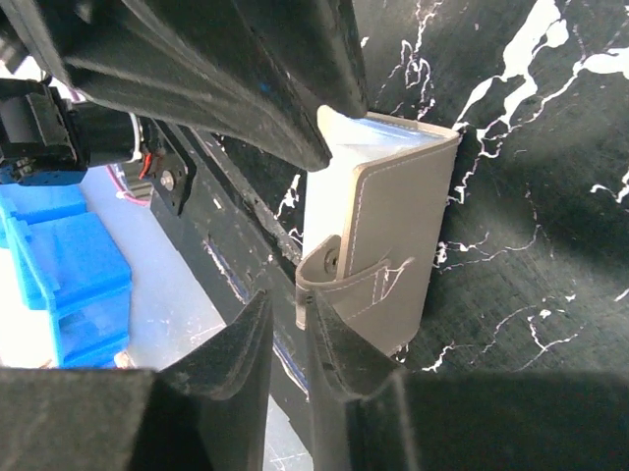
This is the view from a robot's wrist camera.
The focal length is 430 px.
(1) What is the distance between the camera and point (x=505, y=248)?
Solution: 19.4 centimeters
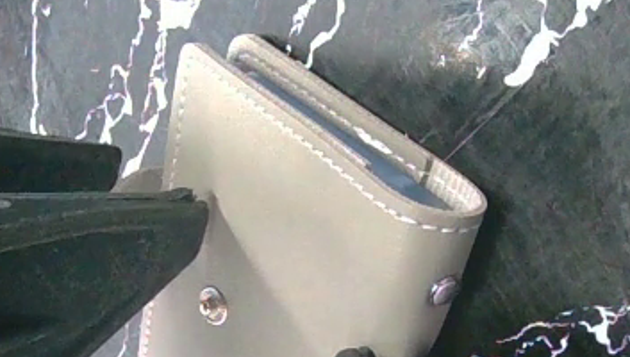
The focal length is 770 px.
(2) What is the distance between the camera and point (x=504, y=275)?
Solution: 13.2 centimeters
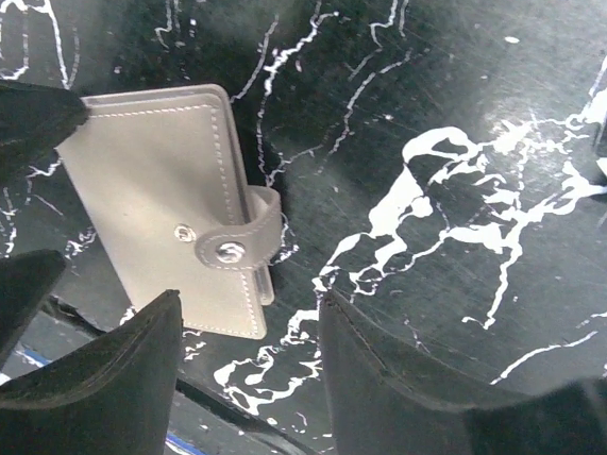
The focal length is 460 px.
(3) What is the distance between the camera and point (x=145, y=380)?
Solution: 9.6 centimeters
